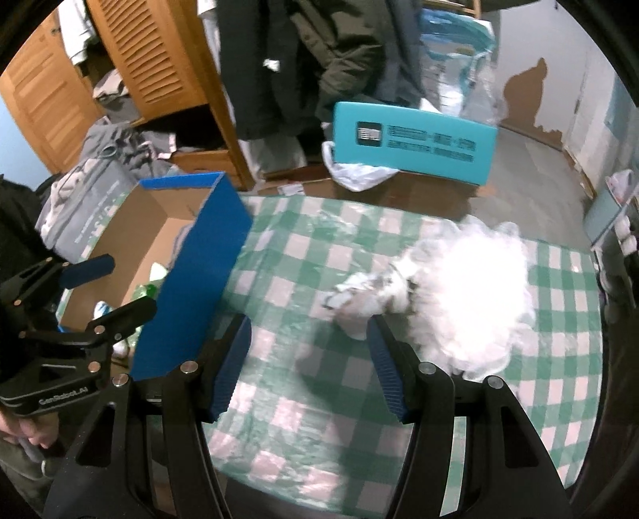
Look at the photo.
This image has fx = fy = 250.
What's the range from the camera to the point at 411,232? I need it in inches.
12.5 in.
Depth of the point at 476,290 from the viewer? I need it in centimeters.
17.3 cm.
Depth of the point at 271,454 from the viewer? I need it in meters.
0.203 m from the camera.
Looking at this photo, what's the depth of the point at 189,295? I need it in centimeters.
I'd estimate 25.9 cm.
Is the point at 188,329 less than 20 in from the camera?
Yes
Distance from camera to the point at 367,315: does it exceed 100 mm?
Yes
